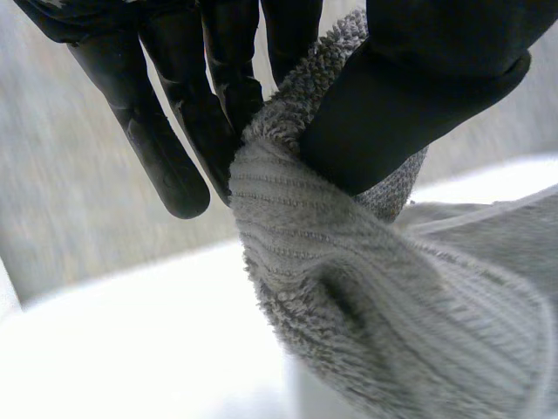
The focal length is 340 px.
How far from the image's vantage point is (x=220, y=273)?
0.596 metres

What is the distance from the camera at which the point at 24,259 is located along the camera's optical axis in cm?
61.6

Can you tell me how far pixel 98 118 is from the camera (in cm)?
61.4

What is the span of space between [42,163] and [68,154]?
1.79 inches

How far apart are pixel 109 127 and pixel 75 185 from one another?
4.86 inches

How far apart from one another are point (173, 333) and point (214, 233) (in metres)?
0.294

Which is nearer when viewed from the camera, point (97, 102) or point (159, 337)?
point (159, 337)

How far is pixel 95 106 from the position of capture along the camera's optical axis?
610 millimetres

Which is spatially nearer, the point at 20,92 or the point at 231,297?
the point at 231,297

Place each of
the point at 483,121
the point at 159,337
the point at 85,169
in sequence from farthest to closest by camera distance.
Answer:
the point at 483,121 > the point at 85,169 > the point at 159,337

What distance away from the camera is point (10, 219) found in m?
0.601

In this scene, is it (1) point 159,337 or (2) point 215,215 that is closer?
(1) point 159,337

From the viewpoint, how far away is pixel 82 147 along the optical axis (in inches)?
24.17

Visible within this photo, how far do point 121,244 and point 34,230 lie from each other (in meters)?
0.149

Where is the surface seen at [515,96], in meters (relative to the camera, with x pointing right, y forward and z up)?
(0.584, 0.840, 0.287)

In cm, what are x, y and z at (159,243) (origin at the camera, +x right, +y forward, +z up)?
(-23.6, 67.2, -6.2)

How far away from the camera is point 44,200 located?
2.002ft

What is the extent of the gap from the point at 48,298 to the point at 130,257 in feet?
0.535

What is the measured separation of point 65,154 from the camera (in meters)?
0.609

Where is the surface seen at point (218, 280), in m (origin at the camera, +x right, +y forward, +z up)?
(-0.101, 0.564, -0.112)

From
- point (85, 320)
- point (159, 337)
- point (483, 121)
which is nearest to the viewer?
point (159, 337)

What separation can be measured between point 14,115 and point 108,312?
14.79 inches

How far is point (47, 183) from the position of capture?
608 millimetres
